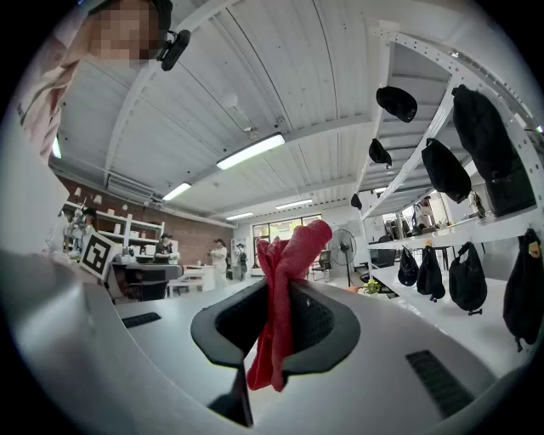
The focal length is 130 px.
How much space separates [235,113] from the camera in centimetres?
148.6

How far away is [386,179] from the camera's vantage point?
148.6 cm

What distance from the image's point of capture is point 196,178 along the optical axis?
2.700 m

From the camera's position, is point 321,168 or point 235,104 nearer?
point 235,104

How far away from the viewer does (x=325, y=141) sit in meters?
2.140

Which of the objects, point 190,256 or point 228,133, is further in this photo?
point 190,256

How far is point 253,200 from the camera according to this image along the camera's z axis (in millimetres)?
4322

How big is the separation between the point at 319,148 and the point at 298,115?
2.883ft

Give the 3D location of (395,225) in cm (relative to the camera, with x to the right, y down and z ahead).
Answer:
(412.1, 30.0, 360.7)

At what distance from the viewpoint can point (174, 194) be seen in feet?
8.716

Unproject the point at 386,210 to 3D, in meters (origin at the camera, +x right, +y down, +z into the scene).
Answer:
(1.437, -0.091, 1.424)

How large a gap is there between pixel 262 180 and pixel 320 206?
2.827 meters

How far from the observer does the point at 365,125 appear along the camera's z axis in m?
1.499

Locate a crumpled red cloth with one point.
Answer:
[292, 246]

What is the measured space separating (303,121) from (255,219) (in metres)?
4.342

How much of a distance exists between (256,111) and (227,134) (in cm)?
63.2

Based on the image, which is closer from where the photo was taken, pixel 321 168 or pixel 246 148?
pixel 246 148

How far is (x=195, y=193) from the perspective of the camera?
11.475ft
